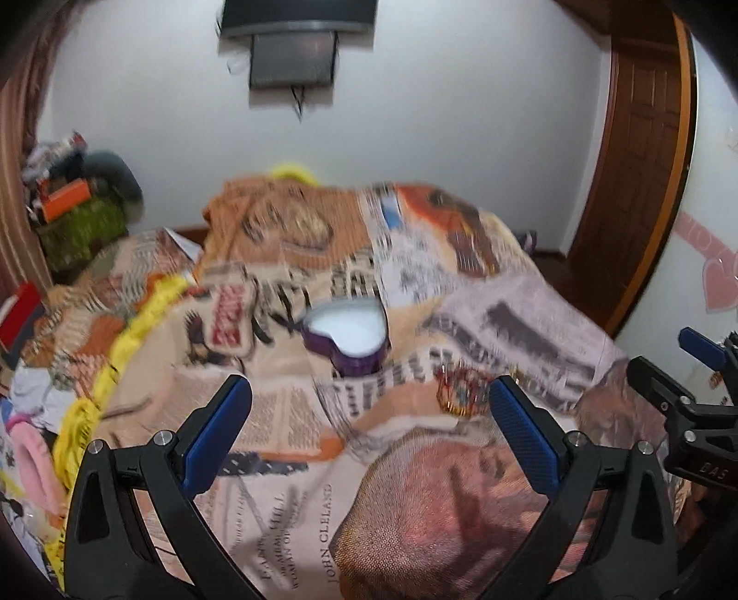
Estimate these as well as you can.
Work out how far the newspaper-print blanket at (x=415, y=415) is from the camera's viewpoint. (in centimetres) Leave out the unit. Answer: 20.5
Length of the straight line joining the newspaper-print blanket at (x=415, y=415) and the spot at (x=543, y=481) (centimetres)? Leave out the unit. Answer: 15.2
Which object has the greater depth, the spot at (x=543, y=481) or the spot at (x=329, y=326)? Answer: spot at (x=329, y=326)
What distance separates the spot at (x=283, y=409) from the spot at (x=372, y=357) (centimetres)? Leave out the unit. Answer: 10.2
Where along the depth axis is the spot at (x=301, y=219), counting from the camera (centimetres)? Leave out the unit. Answer: 61.4
Which would the camera see as farther away: the spot at (x=486, y=201) or the spot at (x=372, y=357)? Answer: spot at (x=486, y=201)
does the spot at (x=283, y=409) exceed 10 centimeters in distance from the camera
True or false? Answer: True.
what depth is the spot at (x=269, y=299) at
(in centimetres) Leave out the unit. Answer: 35.7
